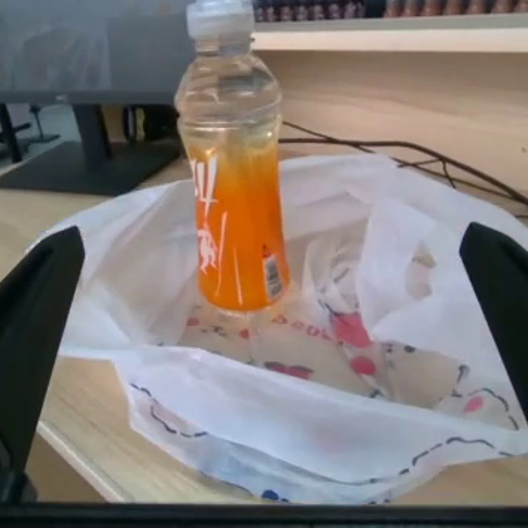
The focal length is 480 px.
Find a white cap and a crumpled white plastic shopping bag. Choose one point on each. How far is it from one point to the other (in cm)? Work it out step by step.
White cap: at (220, 18), depth ≈ 27.6 cm
Crumpled white plastic shopping bag: at (405, 424), depth ≈ 22.9 cm
Gap across the image ≈ 23.5 cm
Depth gap = 27.6 - 22.9 = 4.7 cm
Total distance = √(gap across the image² + depth gap²) = √(23.5² + 4.7²) = 24.0 cm
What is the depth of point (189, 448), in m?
0.265
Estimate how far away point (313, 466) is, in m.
0.235
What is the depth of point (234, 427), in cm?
25.3
